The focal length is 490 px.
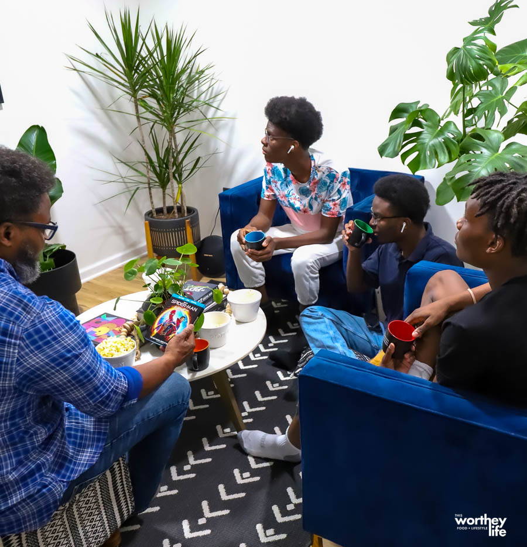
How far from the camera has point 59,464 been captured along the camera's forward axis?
119 cm

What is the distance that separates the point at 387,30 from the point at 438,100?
0.47m

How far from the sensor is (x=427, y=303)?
1605mm

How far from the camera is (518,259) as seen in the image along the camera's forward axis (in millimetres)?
1081

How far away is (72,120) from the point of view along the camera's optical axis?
3.15 meters

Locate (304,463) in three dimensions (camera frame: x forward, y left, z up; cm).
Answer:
(127, -11, -50)

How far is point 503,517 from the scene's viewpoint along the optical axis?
3.42 feet

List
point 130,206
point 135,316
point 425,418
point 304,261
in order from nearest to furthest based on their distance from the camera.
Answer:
1. point 425,418
2. point 135,316
3. point 304,261
4. point 130,206

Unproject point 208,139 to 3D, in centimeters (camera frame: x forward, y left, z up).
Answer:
(358, 40, 98)

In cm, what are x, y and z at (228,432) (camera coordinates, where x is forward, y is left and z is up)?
(200, 14, -65)

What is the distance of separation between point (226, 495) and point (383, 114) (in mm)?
2180

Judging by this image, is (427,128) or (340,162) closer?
(427,128)

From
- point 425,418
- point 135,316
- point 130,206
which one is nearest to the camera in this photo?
point 425,418

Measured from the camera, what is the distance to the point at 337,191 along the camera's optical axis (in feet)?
8.38

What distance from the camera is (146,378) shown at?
4.30 feet

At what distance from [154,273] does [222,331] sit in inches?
13.6

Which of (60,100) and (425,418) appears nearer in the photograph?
(425,418)

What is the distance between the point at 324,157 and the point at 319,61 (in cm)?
69

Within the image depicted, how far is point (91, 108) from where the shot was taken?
3.24 m

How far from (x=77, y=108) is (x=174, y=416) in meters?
2.43

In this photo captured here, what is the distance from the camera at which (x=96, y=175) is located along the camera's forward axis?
11.1 ft

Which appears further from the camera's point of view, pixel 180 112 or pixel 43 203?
pixel 180 112

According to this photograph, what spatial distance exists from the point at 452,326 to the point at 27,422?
969 mm
